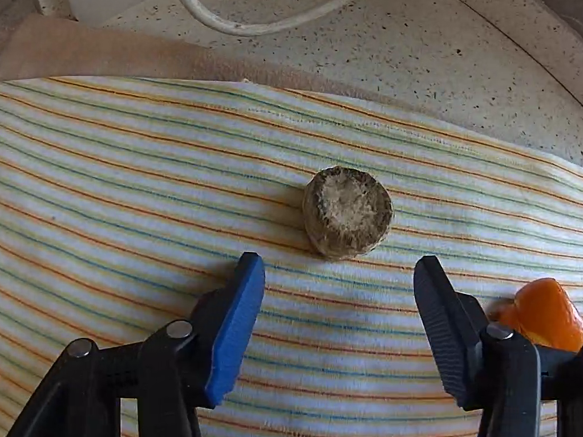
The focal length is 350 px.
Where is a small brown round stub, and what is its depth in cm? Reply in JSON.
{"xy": [347, 220], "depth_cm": 12.6}
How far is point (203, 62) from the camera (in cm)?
15.7
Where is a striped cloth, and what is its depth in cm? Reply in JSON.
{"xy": [106, 178], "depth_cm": 12.3}
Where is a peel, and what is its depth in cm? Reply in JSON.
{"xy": [546, 317], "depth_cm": 11.1}
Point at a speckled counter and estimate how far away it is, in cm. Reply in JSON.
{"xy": [449, 53], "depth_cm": 24.1}
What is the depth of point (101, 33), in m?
0.15
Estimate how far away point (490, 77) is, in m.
0.24
